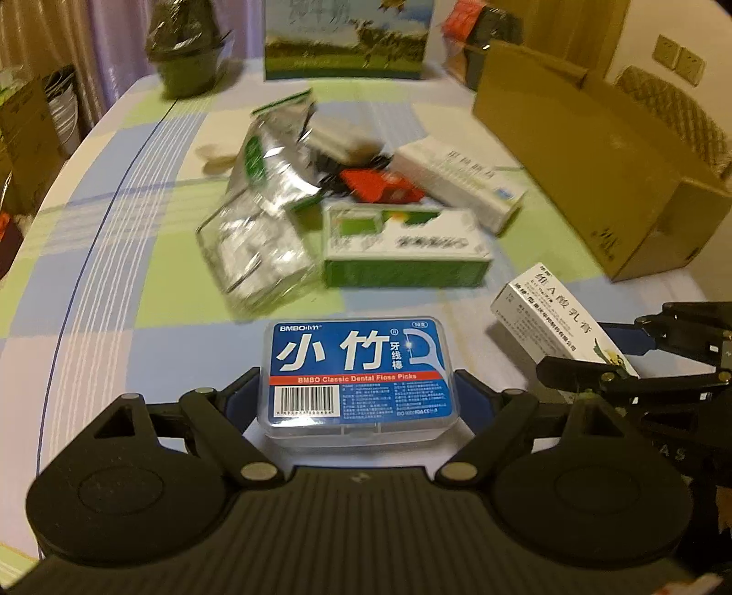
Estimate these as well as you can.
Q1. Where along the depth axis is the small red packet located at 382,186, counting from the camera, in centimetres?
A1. 27.1 cm

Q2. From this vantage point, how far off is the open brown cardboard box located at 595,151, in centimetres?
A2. 24.8 cm

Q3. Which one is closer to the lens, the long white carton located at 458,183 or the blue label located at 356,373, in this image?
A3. the blue label

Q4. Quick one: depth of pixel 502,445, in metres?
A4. 0.068 m

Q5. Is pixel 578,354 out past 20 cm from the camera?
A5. no

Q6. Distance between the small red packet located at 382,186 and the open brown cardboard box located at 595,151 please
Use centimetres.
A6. 21.2 cm

